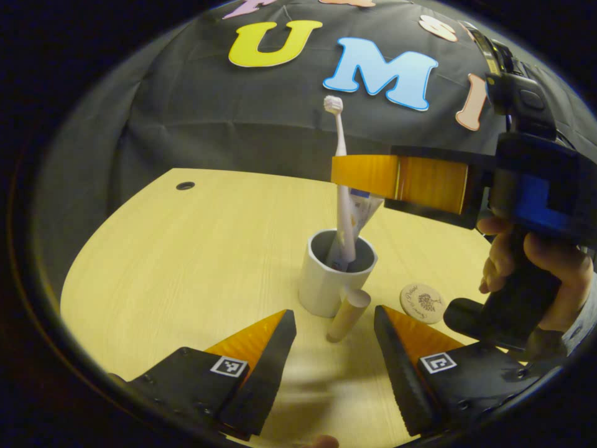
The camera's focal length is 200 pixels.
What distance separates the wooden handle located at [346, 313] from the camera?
6.9 in.

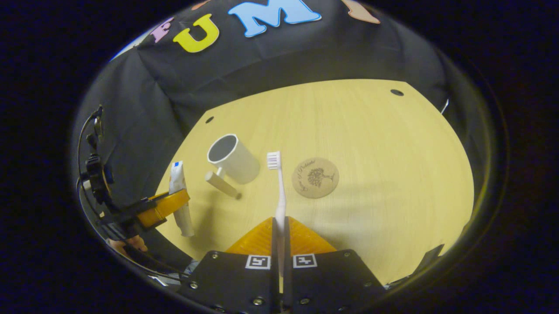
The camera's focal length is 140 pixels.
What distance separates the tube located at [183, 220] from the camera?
7.5 in.

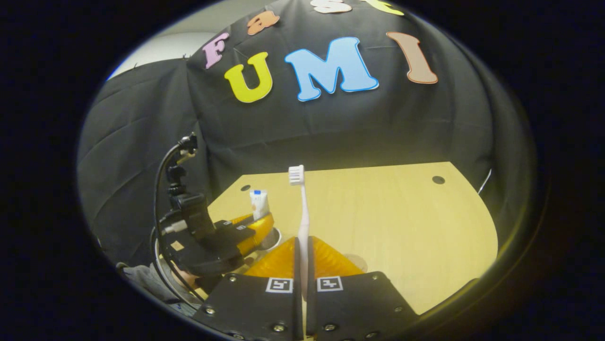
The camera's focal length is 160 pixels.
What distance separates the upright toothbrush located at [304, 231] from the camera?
5.6 in.

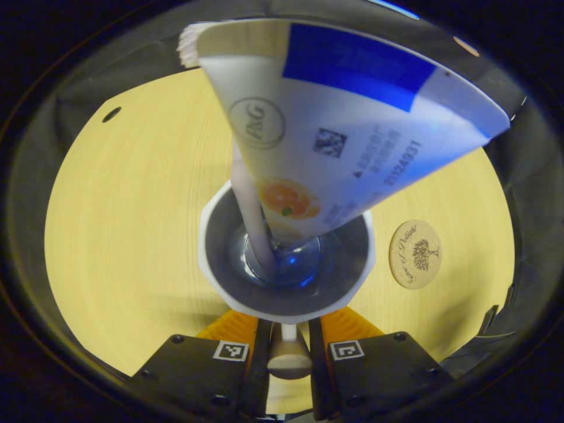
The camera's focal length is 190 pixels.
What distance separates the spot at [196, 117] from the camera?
9.4 in.

